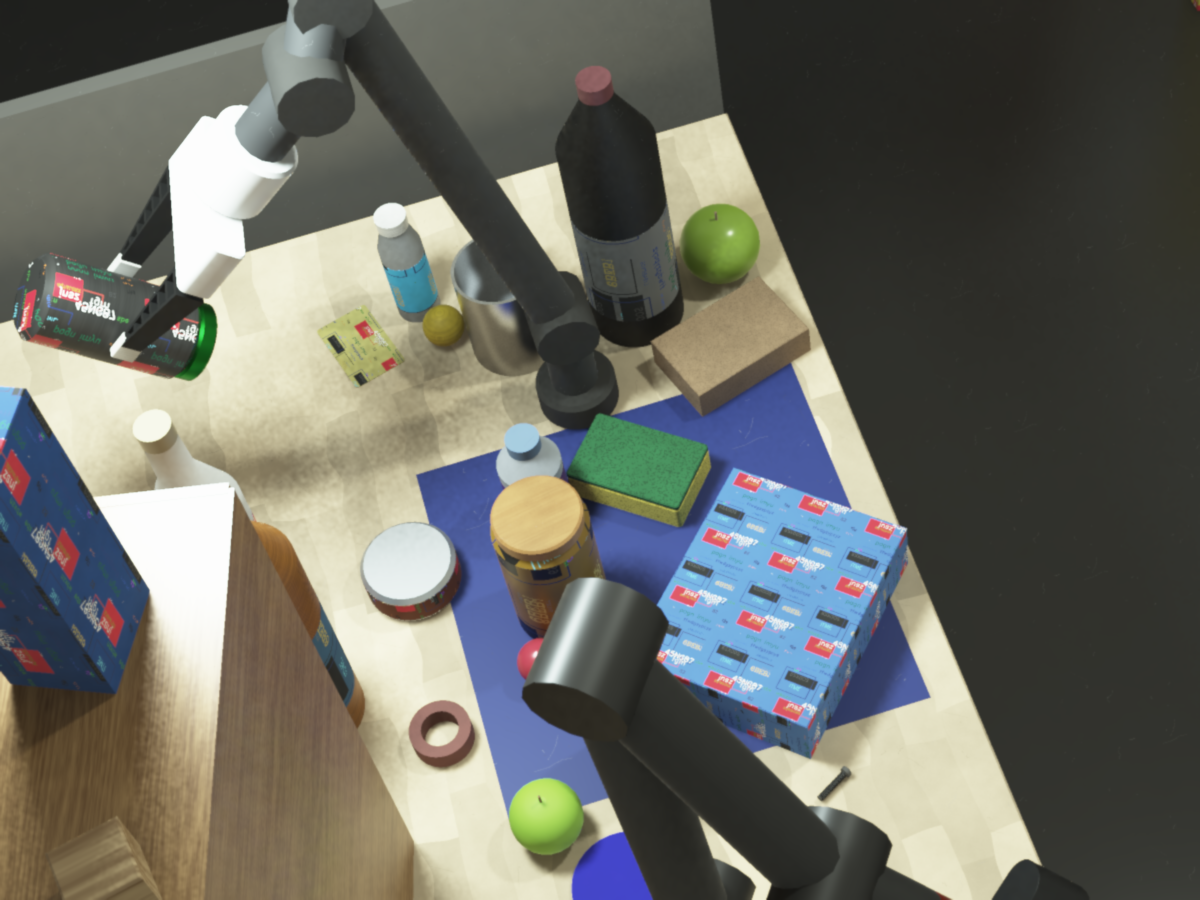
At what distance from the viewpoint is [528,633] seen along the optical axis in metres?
1.776

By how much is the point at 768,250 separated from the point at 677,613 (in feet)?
1.444

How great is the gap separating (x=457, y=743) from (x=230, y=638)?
524 mm

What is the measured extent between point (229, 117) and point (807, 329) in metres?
0.606

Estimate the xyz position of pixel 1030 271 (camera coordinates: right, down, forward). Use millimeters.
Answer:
(623, -258, 3005)

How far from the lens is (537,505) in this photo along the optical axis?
1.676 meters

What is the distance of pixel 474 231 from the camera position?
1679 mm

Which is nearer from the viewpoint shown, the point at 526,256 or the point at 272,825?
the point at 272,825

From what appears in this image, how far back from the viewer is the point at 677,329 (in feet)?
6.264

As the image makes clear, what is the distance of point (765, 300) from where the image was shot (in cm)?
191.4

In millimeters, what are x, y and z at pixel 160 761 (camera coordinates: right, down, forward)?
(-246, 174, 1163)

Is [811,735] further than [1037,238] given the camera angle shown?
No

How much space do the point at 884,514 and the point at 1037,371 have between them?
116.9 cm

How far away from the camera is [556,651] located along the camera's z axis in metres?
1.140

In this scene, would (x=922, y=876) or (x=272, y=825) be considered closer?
(x=272, y=825)

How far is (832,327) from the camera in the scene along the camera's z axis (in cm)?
299.7

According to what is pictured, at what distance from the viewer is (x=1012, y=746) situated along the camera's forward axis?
2.592 metres
